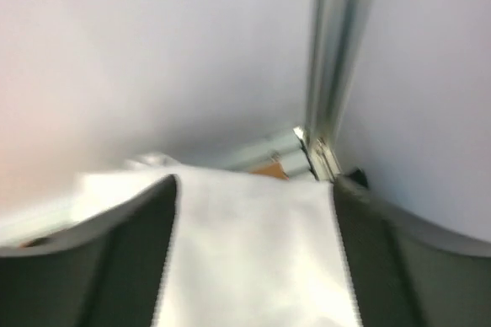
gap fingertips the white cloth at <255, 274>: 92mm
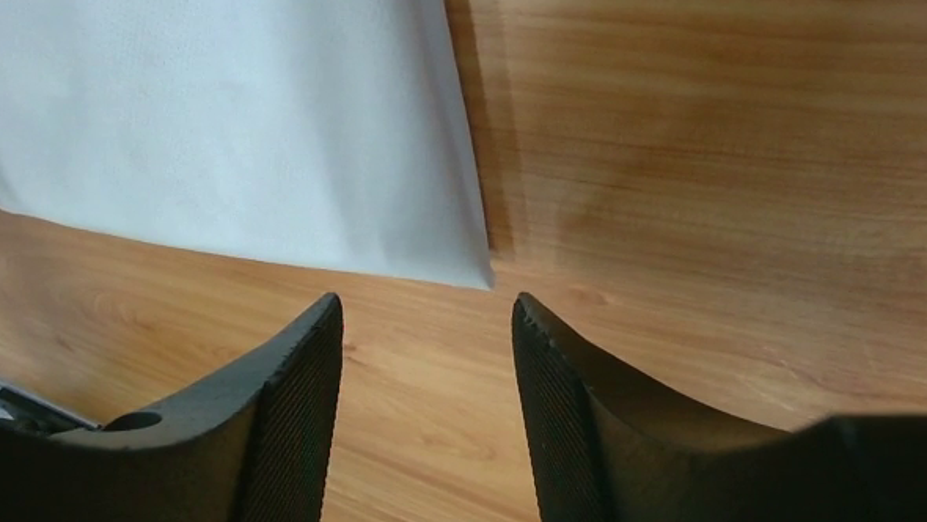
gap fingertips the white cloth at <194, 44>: 84mm
